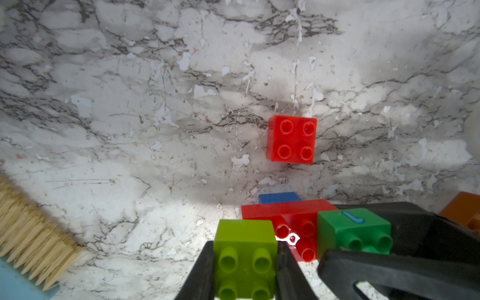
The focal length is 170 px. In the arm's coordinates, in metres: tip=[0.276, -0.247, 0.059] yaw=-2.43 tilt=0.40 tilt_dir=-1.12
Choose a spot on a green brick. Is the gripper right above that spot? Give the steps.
Green brick: pixel (354, 229)
Going straight down, the gripper lands at: (242, 248)
Offset right in the image ≈ 0.056 m
Offset up in the image ≈ 0.013 m
Image right, in the arm's axes = (cos(yaw), sin(yaw)) = (cos(-2.43), sin(-2.43)) = (-0.757, -0.653)
Image up, in the arm's axes = (-sin(yaw), cos(yaw)) = (0.653, -0.757)
Move = offset right × image right + offset up × image up = 0.056 × (-0.757, -0.653) + 0.013 × (0.653, -0.757) = (-0.034, -0.046) m
Goal = tip + move = (0.276, -0.247) + (-0.034, -0.046) = (0.242, -0.293) m
Length of the move = √((-0.034)² + (-0.046)²) = 0.057 m
Lined up (within 0.02 m)? 0.057 ≥ 0.02, so no
